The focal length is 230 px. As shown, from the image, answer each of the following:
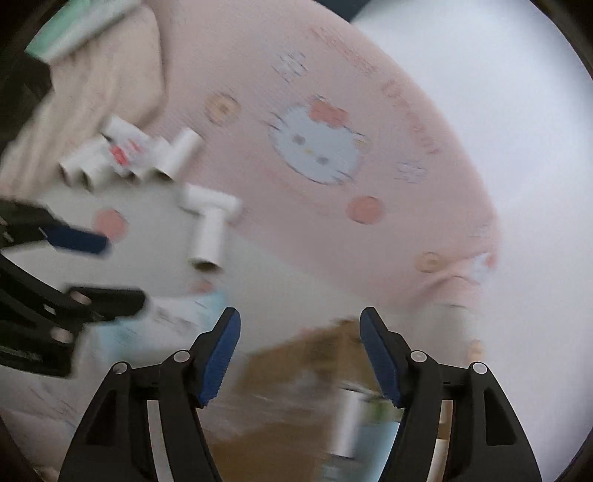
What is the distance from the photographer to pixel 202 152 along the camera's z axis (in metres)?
0.345

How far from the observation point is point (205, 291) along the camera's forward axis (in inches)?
12.70

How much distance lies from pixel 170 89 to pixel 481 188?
2.084 feet

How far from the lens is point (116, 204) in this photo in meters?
0.214

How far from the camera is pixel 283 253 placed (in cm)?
47.4

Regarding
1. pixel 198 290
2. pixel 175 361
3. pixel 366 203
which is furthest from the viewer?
pixel 366 203

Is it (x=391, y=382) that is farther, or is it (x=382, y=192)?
(x=382, y=192)

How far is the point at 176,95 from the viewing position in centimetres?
31.8

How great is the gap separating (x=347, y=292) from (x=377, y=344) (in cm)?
41.1

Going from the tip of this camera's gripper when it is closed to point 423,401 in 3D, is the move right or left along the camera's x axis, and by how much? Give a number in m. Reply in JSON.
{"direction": "right", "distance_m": 0.037}

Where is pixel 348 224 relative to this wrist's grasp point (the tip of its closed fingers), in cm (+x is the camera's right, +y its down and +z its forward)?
(10.0, -9.1, 31.9)

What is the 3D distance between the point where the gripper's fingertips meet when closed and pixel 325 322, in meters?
0.355

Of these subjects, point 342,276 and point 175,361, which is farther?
point 342,276

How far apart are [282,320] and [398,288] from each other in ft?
0.850

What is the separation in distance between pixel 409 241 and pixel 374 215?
0.090m

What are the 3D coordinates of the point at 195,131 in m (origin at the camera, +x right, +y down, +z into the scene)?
(-0.189, -0.221, 0.349)

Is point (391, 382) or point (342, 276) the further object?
point (342, 276)

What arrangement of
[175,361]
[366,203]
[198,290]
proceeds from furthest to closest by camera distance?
[366,203] → [198,290] → [175,361]

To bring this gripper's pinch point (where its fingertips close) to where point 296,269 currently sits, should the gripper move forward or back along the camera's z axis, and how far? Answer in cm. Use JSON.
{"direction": "forward", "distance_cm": 35.1}

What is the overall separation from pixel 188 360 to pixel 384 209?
425mm

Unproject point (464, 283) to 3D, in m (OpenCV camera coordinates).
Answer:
(0.368, 0.070, 0.404)

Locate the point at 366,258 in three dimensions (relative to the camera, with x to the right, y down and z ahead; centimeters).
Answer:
(14.2, 1.4, 46.1)

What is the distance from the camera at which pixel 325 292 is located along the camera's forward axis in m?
0.493

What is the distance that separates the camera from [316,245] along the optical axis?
47.4 centimetres

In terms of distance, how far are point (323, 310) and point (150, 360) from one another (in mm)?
360

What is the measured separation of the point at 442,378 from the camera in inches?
2.48

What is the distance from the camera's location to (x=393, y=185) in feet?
1.305
